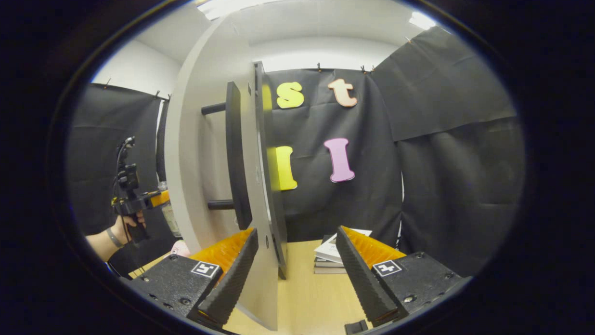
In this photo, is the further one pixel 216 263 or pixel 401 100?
pixel 401 100

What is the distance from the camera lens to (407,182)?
73.2 cm

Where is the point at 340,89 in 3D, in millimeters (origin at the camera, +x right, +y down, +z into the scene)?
(277, -565, 841)

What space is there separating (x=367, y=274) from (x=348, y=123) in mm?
881

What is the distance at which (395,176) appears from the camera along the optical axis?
782 mm

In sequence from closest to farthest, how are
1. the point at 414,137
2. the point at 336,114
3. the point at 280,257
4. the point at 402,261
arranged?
the point at 402,261
the point at 280,257
the point at 414,137
the point at 336,114

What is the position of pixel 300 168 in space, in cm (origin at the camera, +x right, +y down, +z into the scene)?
(1.7, 0.6, 81.8)

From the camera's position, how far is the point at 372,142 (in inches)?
31.69

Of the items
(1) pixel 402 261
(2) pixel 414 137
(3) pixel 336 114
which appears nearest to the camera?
(1) pixel 402 261

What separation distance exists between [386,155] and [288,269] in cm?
83.7

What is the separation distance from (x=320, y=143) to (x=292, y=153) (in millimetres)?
165

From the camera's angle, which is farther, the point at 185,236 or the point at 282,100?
the point at 282,100

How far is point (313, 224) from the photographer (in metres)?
0.80

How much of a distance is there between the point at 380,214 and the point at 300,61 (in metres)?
1.31

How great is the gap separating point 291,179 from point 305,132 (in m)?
0.30

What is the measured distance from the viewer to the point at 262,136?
0.38 metres

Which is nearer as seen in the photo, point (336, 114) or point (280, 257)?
point (280, 257)

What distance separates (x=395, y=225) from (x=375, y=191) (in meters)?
0.33

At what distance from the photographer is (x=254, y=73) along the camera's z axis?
38.9 centimetres

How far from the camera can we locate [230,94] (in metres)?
0.10

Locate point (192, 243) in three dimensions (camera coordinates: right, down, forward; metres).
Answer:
(-0.075, 0.061, 0.078)

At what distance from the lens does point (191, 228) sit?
0.259ft

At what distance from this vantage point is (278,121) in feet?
2.74
